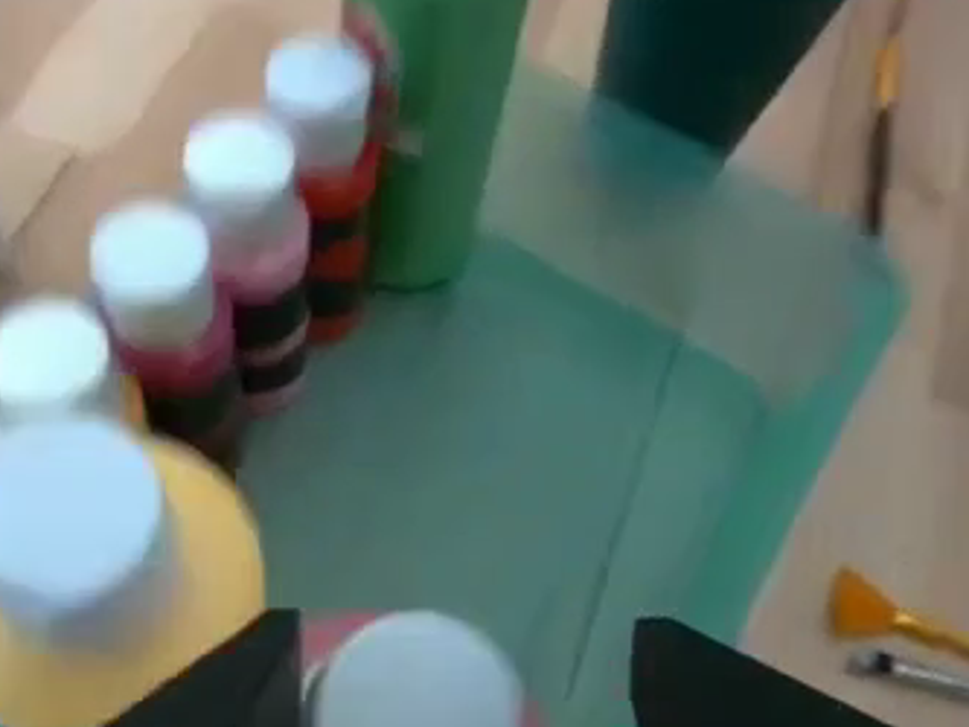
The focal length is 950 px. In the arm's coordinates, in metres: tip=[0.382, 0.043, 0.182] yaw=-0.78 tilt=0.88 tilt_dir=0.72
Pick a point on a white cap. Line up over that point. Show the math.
White cap: pixel (420, 725)
Going straight down, the gripper lands at: (470, 652)
Error right in the picture ≈ -0.006 m
Error up in the picture ≈ -0.009 m
Picture right, in the arm's axes = (cos(yaw), sin(yaw)) = (cos(-0.78), sin(-0.78)) = (0.711, -0.703)
Picture up, in the arm's axes = (-sin(yaw), cos(yaw)) = (0.703, 0.711)
Move = error right × picture right + error up × picture up = -0.006 × (0.711, -0.703) + (-0.009) × (0.703, 0.711) = (-0.011, -0.002) m
Target = tip + move = (0.382, 0.043) + (-0.011, -0.002) = (0.371, 0.041) m
Distance to move = √((-0.011)² + (-0.002)²) = 0.011 m
Lined up already (within 0.02 m)? 0.011 < 0.02, so yes
